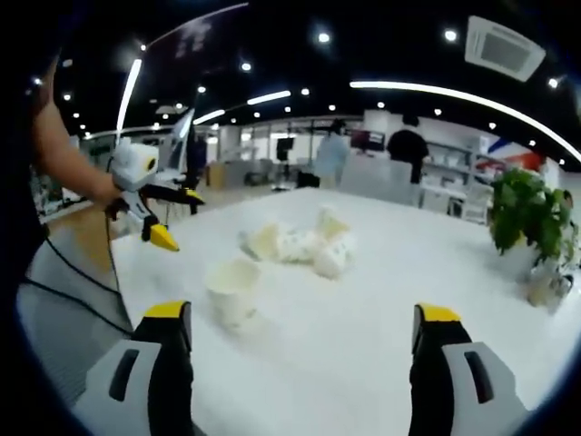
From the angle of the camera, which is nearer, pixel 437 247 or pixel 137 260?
pixel 137 260

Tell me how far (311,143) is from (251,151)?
1.84 meters

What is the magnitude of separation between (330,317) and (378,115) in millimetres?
5595

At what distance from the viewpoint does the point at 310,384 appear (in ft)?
0.49

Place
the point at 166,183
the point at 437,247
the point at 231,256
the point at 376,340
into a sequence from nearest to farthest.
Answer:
the point at 376,340 < the point at 166,183 < the point at 231,256 < the point at 437,247

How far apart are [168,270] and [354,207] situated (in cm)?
79.4

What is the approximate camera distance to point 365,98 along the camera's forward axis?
4108 millimetres

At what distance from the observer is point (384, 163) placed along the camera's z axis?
1.09 meters

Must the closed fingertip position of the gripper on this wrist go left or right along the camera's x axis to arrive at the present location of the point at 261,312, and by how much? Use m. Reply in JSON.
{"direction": "left", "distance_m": 0.067}

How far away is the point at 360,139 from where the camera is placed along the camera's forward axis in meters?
2.82

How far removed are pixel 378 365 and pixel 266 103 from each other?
617.0 cm

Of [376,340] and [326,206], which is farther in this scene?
[326,206]

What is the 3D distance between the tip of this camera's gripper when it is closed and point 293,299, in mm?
179

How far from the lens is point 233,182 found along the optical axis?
5.43 m

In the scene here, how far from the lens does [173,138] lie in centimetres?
67.9

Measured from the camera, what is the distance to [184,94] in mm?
3372

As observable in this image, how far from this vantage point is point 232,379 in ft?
0.48

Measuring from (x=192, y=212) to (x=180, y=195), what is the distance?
533 mm

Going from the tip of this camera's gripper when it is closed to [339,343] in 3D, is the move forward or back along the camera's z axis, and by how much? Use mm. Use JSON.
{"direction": "forward", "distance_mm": 79}

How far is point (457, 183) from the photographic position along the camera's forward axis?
3532 mm

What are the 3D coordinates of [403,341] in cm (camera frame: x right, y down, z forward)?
(14.1, 16.5, 19.6)

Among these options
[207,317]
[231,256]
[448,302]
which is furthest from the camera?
[231,256]

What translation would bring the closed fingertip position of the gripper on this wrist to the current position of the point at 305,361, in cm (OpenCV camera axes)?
(-0.5, 10.8, 5.2)

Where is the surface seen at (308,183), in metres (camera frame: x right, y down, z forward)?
(0.212, -0.954, 4.759)

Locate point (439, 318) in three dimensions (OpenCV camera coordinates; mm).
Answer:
(75, 52, 73)

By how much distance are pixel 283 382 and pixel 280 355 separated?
39mm

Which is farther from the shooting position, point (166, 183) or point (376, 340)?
point (166, 183)
